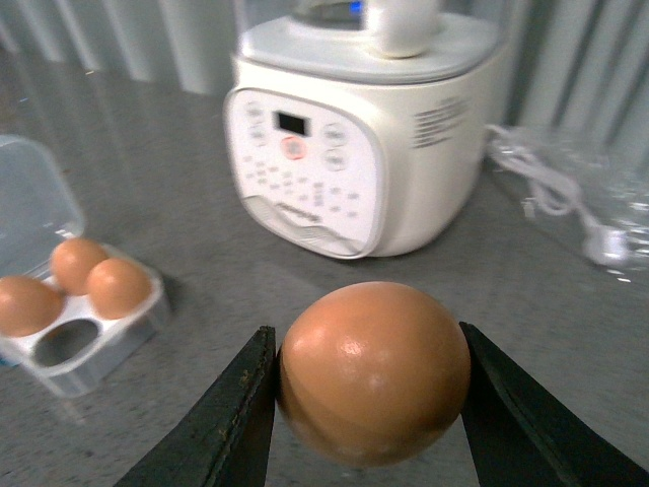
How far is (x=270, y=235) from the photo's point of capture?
40.8 centimetres

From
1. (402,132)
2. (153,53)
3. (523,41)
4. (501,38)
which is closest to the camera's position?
(402,132)

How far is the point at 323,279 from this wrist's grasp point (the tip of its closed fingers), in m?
0.258

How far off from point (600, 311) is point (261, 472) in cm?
33.4

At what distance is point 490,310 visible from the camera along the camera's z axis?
0.326 m

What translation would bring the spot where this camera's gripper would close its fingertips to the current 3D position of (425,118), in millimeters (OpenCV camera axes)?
(59, -110, 169)

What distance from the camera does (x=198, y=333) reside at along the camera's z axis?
31.8 cm

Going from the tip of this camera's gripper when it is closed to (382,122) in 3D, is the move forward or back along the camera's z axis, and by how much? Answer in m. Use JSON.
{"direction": "forward", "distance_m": 0.163}

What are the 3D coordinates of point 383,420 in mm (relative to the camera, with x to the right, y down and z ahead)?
(11, 33, 77)

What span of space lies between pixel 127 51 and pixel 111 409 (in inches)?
30.17

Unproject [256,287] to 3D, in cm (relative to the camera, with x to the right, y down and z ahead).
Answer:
(-6.1, 3.4, 35.3)

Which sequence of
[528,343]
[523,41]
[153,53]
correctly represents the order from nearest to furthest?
1. [528,343]
2. [523,41]
3. [153,53]

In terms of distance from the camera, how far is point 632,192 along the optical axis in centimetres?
36.6

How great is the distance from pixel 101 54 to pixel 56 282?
2.486 ft

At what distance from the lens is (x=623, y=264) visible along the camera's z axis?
34.8 cm

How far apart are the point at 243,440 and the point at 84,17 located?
102.1cm

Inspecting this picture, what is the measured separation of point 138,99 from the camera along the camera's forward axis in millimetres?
720

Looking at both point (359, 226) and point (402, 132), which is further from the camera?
point (359, 226)

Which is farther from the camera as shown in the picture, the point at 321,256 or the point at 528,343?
the point at 321,256

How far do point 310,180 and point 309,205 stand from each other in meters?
0.024

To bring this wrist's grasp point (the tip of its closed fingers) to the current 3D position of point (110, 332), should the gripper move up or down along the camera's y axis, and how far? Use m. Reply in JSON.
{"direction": "down", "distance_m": 0.035}

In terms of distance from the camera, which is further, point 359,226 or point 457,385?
point 359,226

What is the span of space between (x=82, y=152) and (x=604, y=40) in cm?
64.4

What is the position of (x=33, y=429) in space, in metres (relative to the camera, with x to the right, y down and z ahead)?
(-0.191, 0.119, 0.262)

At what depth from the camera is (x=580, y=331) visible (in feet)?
1.010

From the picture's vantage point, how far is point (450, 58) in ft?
0.897

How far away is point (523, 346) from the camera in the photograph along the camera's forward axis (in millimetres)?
299
